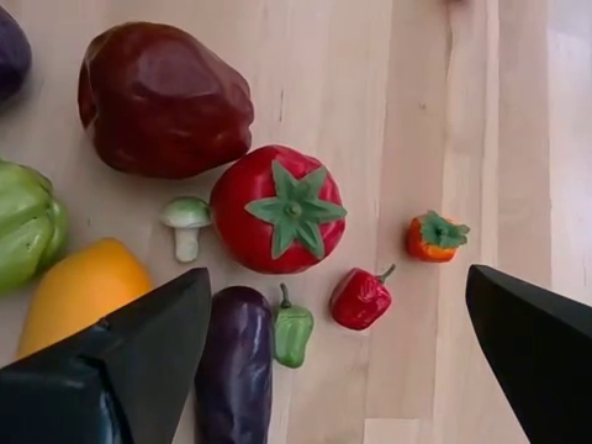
What's the camera's distance to the point at [485, 38]? A rough figure will do.
Answer:
0.32 metres.
How distant is the point at [186, 27] from the point at [110, 395]? A rough figure will do.
Answer:
0.25 metres.
So is the point at [186, 27] further from the camera than 0.53 metres, would you say? (yes/no)
Answer:
No.
Check whether the point at [558, 51] lies at a greater depth than the point at [343, 28]. (yes/no)
Answer:
Yes.
Would the point at [110, 395] be farther from the viewpoint than the point at [136, 27]? (yes/no)
Answer:
No.
Straight-line distance, the point at [136, 27] to the point at [485, 38]? A rough figure will do.
Answer:
0.27 metres.
What's the z-distance of the point at [250, 412] from the camera? A rough figure will do.
Answer:
0.19 metres.
The point at [343, 28] and the point at [250, 412]: distance? A rough figure will do.
Answer:
0.26 metres.
